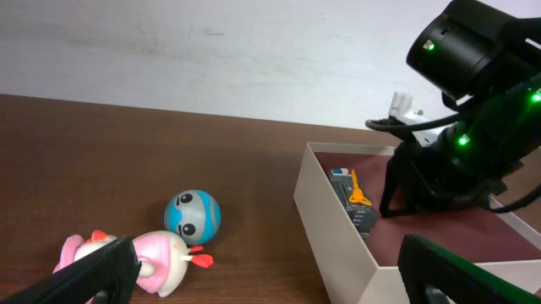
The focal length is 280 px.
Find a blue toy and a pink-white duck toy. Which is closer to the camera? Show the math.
Blue toy: pixel (192, 219), depth ≈ 27.0 cm
Pink-white duck toy: pixel (162, 250), depth ≈ 23.4 cm
Comparison: 23.4 < 27.0
Answer: pink-white duck toy
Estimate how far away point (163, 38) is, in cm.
52.8
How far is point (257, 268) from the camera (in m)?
0.289
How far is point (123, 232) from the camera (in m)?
0.303
